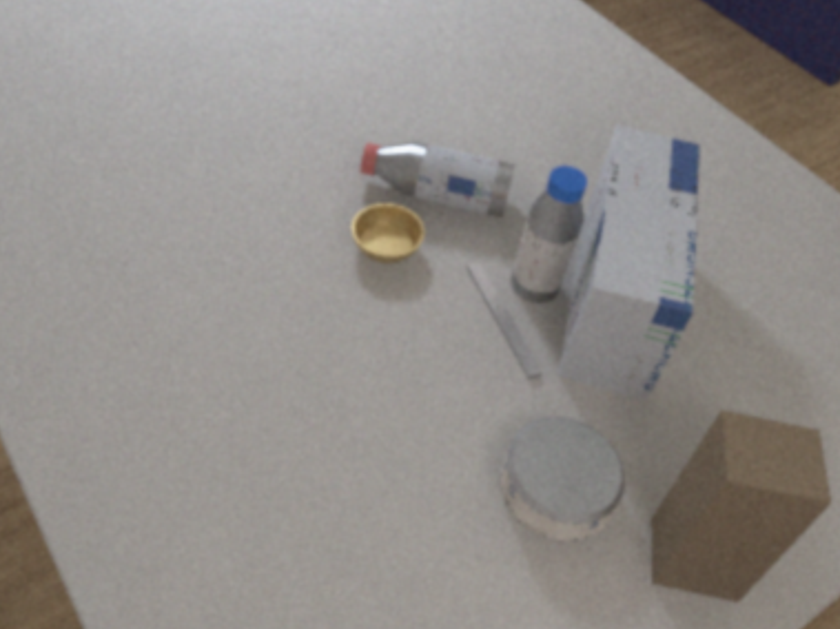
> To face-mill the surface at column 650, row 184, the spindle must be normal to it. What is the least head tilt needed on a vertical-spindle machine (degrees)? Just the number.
0
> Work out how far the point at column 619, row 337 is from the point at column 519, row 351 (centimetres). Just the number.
9.1
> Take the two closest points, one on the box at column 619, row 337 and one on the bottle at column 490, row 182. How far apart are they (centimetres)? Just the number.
7.5
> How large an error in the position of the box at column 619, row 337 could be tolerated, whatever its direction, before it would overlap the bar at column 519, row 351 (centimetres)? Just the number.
1.4
